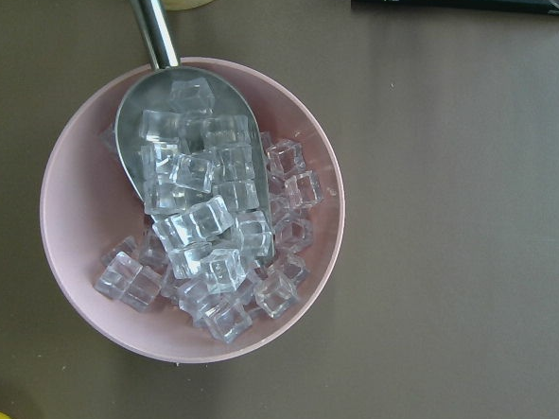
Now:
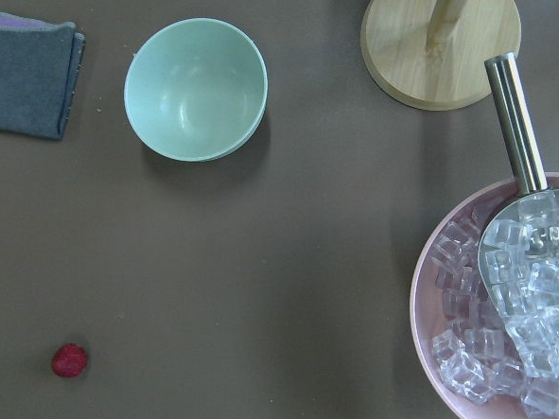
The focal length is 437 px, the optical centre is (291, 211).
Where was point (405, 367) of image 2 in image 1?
hidden
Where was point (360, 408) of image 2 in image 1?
[62, 324]
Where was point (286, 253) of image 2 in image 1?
out of view
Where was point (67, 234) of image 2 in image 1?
out of view
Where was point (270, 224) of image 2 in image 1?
out of view
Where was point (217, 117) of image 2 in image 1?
out of view
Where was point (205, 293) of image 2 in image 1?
out of view
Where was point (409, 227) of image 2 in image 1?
hidden
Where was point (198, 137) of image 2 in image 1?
out of view
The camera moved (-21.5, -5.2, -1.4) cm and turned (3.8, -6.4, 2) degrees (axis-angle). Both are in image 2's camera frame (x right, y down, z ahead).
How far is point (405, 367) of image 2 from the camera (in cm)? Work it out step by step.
In image 1: hidden, so can't triangulate
Depth by eye ≈ 40.2 cm
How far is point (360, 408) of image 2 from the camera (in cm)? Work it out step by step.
In image 1: (62, 324)
Lens distortion: small
With the camera's turn undone = (62, 324) rotated by (-3.8, 6.4, -2) degrees = (122, 356)
Shift in x = 122 − 360 = -238 px
Pixels from centre = 122 − 291 = -169 px
Depth = (focal length × move right − pixels from centre × move ahead) / shift = (437 × (-21.5) − (-169) × (-1.4)) / (-238) = (-9395.5 − 236.6) / (-238) = -9632.1 / (-238) = 40.5 cm
